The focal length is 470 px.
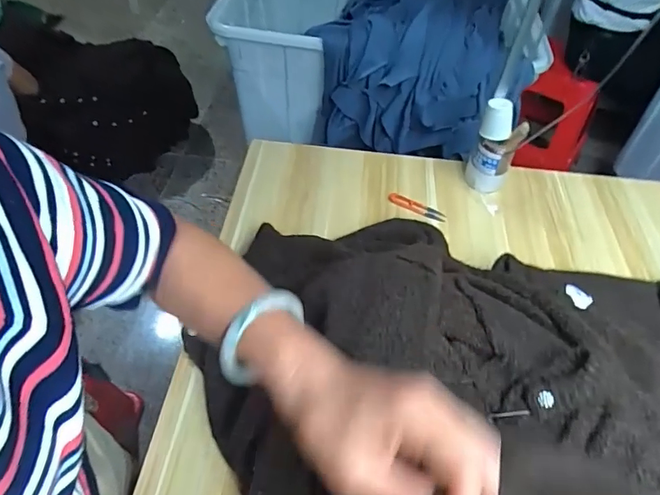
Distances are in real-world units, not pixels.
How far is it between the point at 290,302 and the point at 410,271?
0.29 m

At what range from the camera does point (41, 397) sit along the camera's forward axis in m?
0.29

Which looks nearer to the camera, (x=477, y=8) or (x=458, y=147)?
(x=458, y=147)

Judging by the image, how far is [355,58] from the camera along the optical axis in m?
1.31

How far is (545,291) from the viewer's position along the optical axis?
656 mm

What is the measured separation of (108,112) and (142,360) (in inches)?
37.41

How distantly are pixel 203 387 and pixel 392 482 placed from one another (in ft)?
1.59

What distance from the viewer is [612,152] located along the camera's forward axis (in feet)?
8.20

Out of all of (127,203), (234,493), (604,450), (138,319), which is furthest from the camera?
(138,319)

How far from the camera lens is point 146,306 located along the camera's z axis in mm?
1509

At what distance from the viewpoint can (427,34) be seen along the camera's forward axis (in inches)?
46.45

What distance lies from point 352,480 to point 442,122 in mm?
1116

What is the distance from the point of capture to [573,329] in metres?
0.59

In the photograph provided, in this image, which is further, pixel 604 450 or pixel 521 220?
pixel 521 220

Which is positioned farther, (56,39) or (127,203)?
(56,39)

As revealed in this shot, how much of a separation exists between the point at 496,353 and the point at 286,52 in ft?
3.26

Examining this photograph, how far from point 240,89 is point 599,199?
1.01m

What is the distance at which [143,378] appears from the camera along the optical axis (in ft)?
4.60

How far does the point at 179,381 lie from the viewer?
70.1 centimetres

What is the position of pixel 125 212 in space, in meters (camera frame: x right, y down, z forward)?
(-0.148, -0.026, 0.341)

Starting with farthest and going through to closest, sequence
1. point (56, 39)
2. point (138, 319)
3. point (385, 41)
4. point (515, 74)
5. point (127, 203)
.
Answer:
point (56, 39) → point (138, 319) → point (385, 41) → point (515, 74) → point (127, 203)

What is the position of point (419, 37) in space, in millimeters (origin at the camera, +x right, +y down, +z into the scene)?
(230, -538, 1206)

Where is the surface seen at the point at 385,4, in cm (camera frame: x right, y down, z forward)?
(19.0, -83.7, 161.6)
